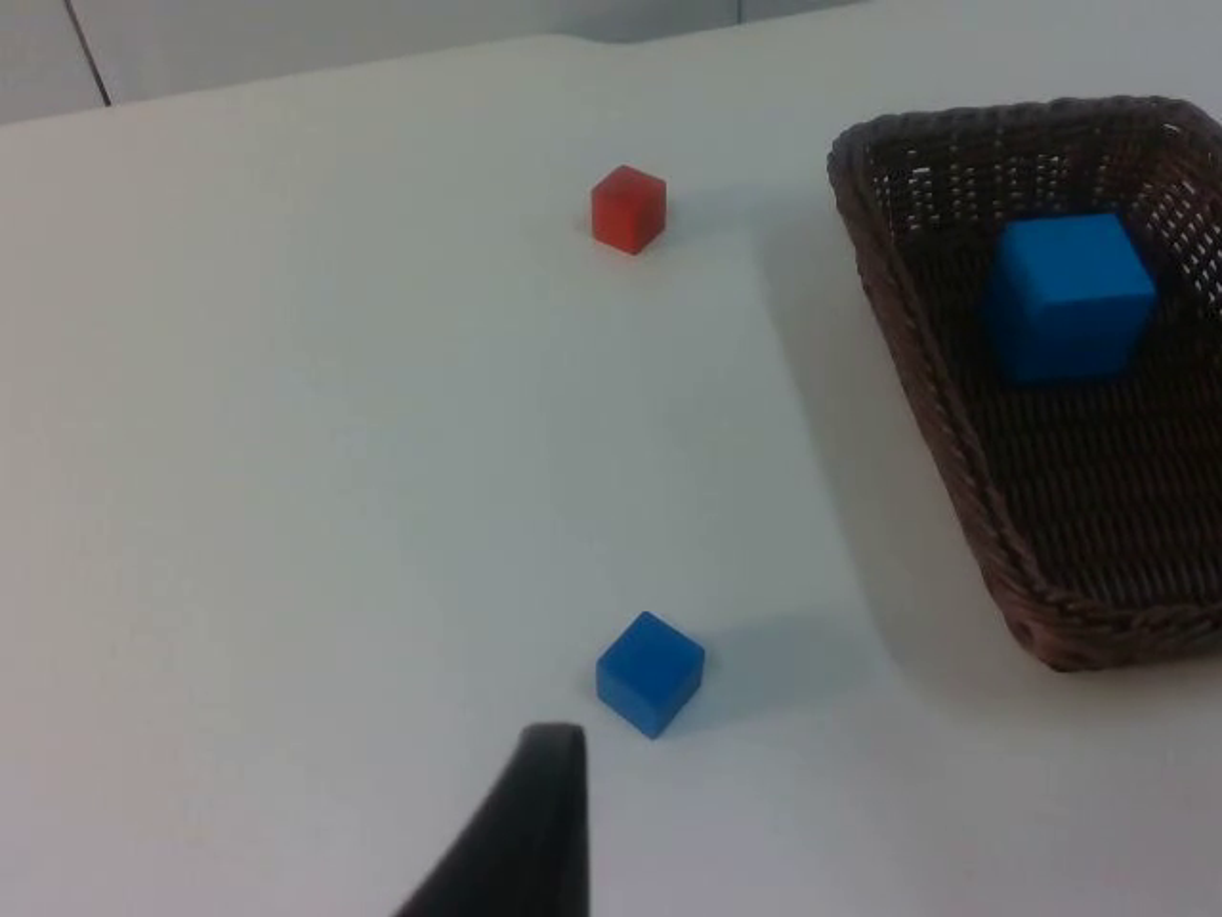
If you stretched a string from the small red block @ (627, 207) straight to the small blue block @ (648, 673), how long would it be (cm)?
26.2 cm

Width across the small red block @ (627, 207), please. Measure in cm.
3.8 cm

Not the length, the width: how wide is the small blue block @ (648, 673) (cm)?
3.4 cm

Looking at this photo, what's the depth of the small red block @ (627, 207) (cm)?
58.1 cm

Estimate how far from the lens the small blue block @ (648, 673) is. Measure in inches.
16.4 in

